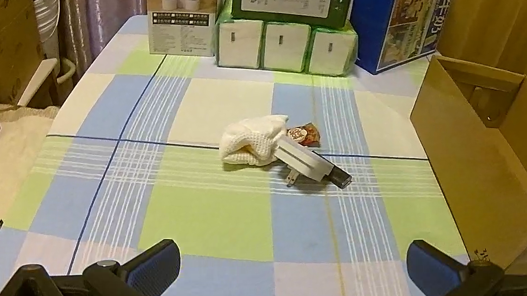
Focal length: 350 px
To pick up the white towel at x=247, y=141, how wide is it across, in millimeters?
70 millimeters

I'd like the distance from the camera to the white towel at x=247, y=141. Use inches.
16.9 inches

